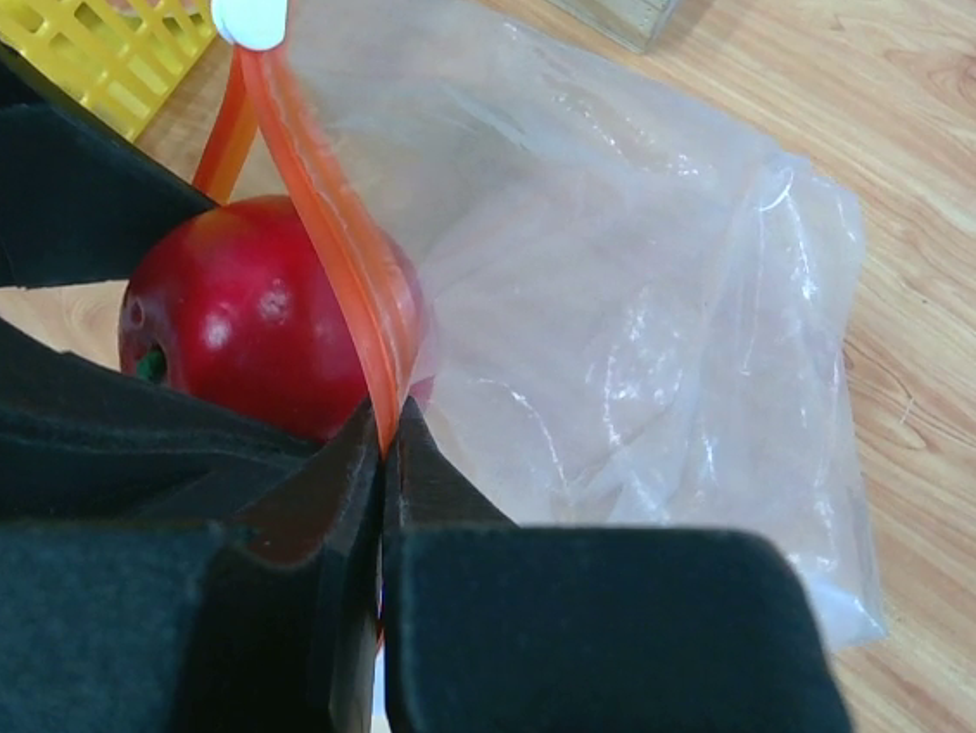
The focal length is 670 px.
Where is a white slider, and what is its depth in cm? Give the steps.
Location: (249, 9)
Edge pixels: (211, 10), (287, 10)
Size in pixels = 287 - 211 = 76 px
Actual size ≈ 1.6 cm
Distance from the camera = focal length × actual size / size in pixels = 670 × 1.6 / 76 = 14.1 cm
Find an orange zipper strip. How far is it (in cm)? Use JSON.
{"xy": [325, 210], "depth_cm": 13.6}
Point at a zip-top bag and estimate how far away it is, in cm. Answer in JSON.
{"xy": [633, 294], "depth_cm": 32.3}
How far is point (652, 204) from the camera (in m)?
0.331
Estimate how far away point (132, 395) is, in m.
0.108
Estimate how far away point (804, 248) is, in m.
0.336
